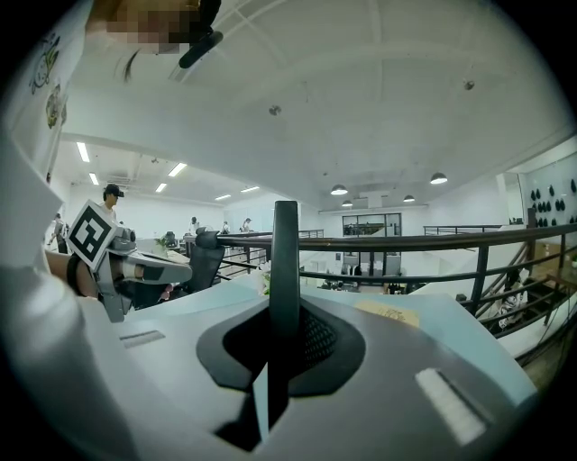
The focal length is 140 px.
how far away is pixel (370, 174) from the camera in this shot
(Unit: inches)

164.1

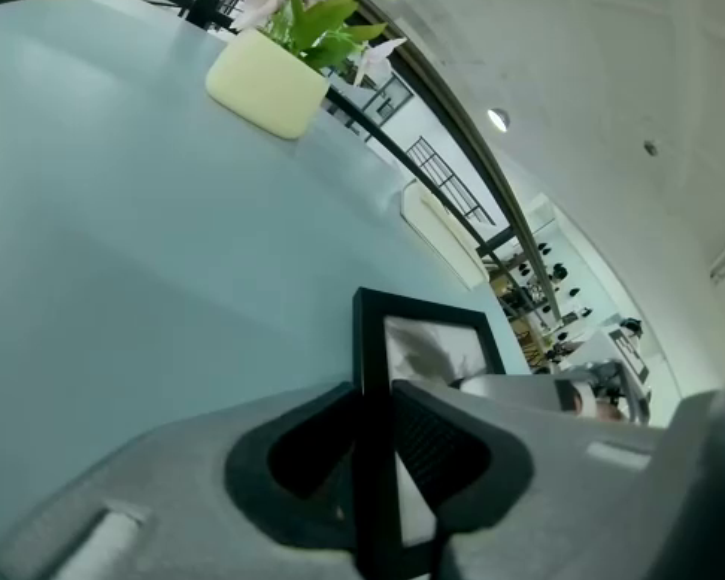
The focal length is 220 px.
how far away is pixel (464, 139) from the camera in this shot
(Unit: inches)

22.4

